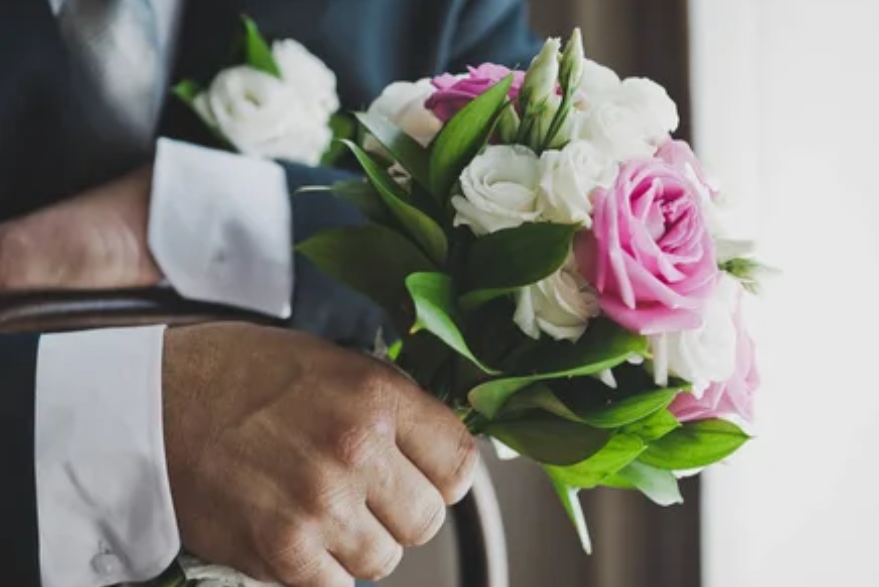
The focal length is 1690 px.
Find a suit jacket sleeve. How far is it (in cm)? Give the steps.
Pixel: (319, 287)
Endpoints: (305, 166), (345, 345)
Apparent size = √((345 - 305)² + (345 - 166)²) = 183 px
True size ≈ 8.7 cm
Distance = focal length · true size / apparent size = 1690 · 8.7 / 183 = 80.3 cm
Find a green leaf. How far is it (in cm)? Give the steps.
Pixel: (559, 362)
Endpoints: (468, 398), (640, 335)
Apparent size = √((640 - 468)² + (398 - 335)²) = 183 px
True size ≈ 6.4 cm
Distance = focal length · true size / apparent size = 1690 · 6.4 / 183 = 59.1 cm
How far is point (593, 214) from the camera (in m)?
0.579
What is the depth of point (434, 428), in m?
0.639
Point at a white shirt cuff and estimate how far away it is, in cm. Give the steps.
Pixel: (101, 460)
Endpoints: (101, 331), (103, 585)
Apparent size = √((103 - 101)² + (585 - 331)²) = 254 px
True size ≈ 9.7 cm
Distance = focal length · true size / apparent size = 1690 · 9.7 / 254 = 64.5 cm
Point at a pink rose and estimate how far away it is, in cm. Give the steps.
Pixel: (650, 249)
Endpoints: (644, 160), (658, 331)
Apparent size = √((658 - 644)² + (331 - 160)²) = 172 px
True size ≈ 5.8 cm
Distance = focal length · true size / apparent size = 1690 · 5.8 / 172 = 57.0 cm
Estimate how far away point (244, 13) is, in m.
0.853
